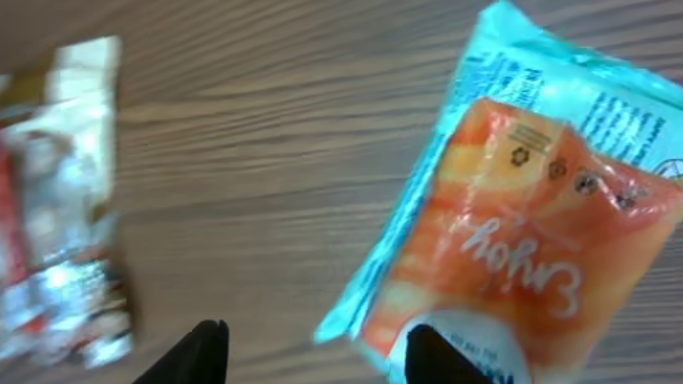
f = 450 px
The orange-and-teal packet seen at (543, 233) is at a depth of 4 inches.
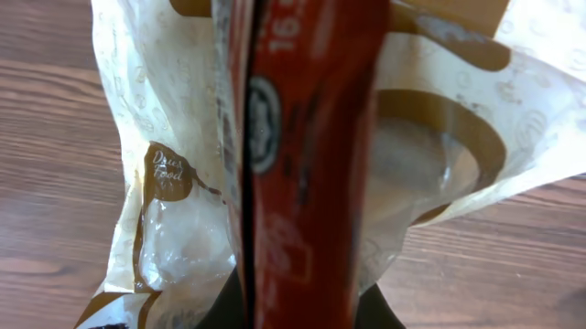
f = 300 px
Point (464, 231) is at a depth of 9 inches.
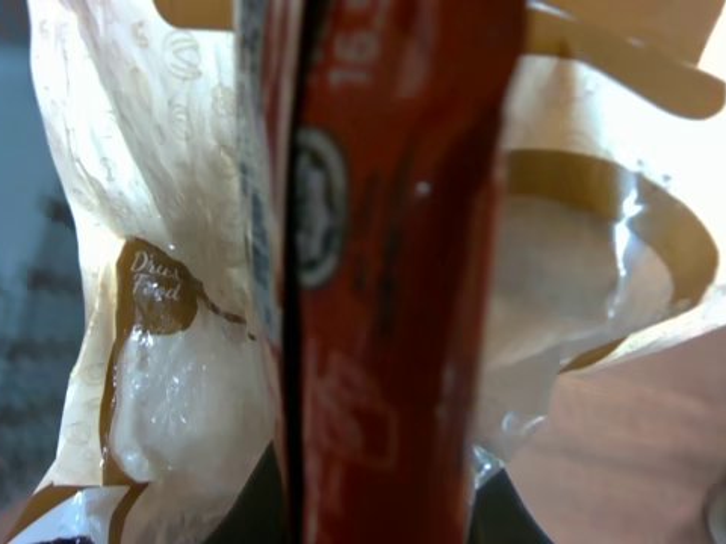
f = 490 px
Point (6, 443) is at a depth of 17 inches.
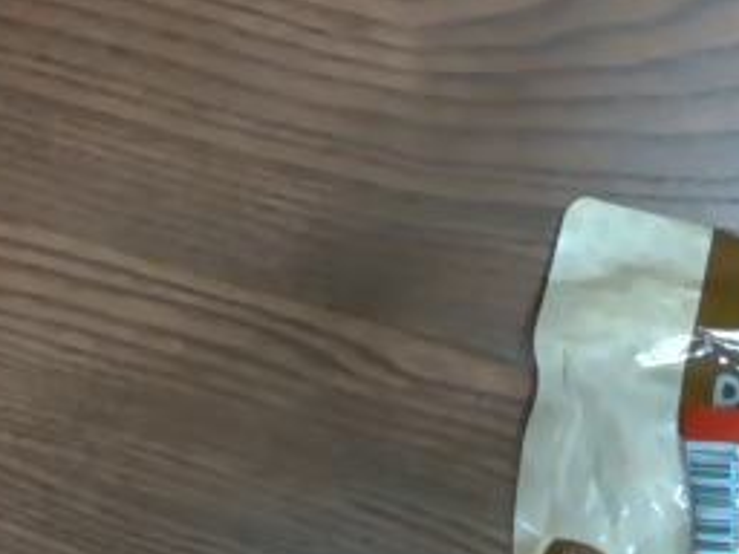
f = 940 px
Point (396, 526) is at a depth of 11 inches.
